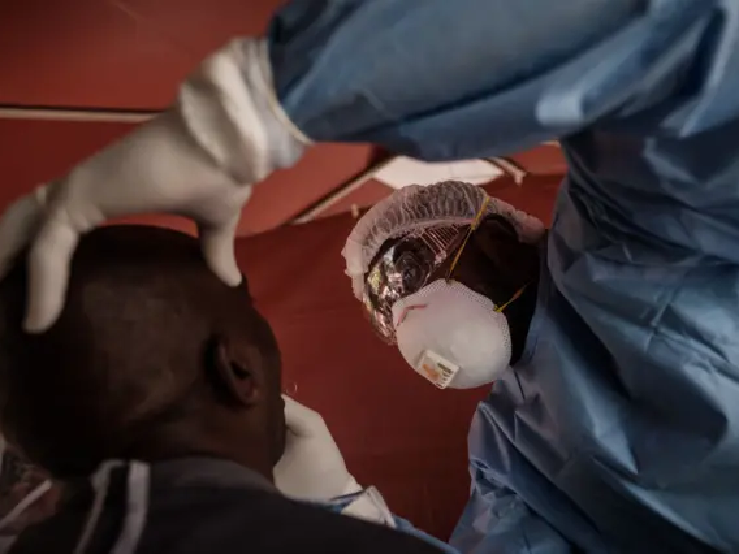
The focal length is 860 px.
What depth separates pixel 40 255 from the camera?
0.58 metres

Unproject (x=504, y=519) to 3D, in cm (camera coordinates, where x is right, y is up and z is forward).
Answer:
(17, -30, 107)

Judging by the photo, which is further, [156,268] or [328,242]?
[328,242]

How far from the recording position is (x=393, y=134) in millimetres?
564

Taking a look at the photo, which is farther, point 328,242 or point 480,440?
point 328,242

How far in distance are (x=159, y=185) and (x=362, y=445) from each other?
39.1 inches

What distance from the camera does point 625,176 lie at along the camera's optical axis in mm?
690

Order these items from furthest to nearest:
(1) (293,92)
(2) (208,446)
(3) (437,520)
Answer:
(3) (437,520) > (2) (208,446) > (1) (293,92)

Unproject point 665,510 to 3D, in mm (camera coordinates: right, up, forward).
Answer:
(305, -241, 889)

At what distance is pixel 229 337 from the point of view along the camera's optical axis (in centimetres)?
68

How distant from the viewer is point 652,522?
36.4 inches

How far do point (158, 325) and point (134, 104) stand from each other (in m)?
0.56

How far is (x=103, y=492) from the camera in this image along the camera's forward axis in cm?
57

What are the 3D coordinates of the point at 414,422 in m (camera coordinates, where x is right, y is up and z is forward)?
(0.08, -0.25, 1.48)

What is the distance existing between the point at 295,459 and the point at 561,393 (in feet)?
1.05

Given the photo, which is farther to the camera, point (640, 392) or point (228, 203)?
point (640, 392)

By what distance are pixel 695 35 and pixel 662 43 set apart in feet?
0.07

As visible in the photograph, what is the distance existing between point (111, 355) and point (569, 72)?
37cm

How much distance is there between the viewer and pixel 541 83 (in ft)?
1.75

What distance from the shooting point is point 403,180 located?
1517 mm

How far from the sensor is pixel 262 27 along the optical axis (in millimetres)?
1004

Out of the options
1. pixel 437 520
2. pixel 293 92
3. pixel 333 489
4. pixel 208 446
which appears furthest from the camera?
pixel 437 520

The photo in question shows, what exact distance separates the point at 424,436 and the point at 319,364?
0.78ft
